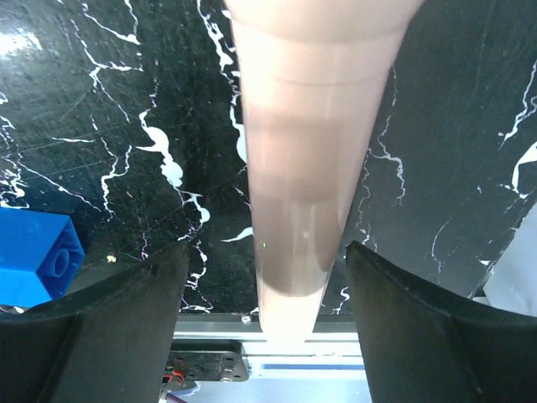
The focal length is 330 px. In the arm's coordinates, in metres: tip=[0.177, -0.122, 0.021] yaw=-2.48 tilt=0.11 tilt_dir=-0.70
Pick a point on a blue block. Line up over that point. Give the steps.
Blue block: pixel (42, 253)
Spot straight below the gripper: (265, 248)
Gap right in the image ≈ -0.093 m
Gap up in the image ≈ 0.007 m
Image right, in the arm's axes = (cos(yaw), sin(yaw)) = (cos(-2.48), sin(-2.48)) = (-0.789, -0.614)
Image up, in the arm's axes = (-sin(yaw), cos(yaw)) = (0.614, -0.789)
Move = gap right * image right + gap up * image up = -0.093 * (-0.789, -0.614) + 0.007 * (0.614, -0.789) = (0.078, 0.052) m
New position = tip + move = (0.177, -0.122) + (0.078, 0.052) = (0.255, -0.070) m
Length of the move = sqrt(0.078^2 + 0.052^2) = 0.094 m
Already lined up (within 0.02 m)? 0.094 >= 0.02, so no
